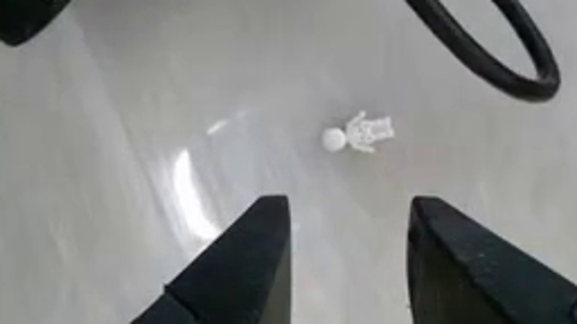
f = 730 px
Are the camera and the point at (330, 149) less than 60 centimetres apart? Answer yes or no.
yes
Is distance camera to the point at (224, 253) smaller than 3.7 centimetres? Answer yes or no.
no
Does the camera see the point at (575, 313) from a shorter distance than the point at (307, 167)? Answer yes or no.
yes
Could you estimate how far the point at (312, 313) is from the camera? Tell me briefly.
37.1 centimetres.
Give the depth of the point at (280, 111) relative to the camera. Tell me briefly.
36.9 centimetres from the camera.
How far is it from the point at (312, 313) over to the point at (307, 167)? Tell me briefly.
Best guess: 7.3 centimetres.
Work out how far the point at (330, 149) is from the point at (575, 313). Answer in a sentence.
It comes to 29.6 centimetres.
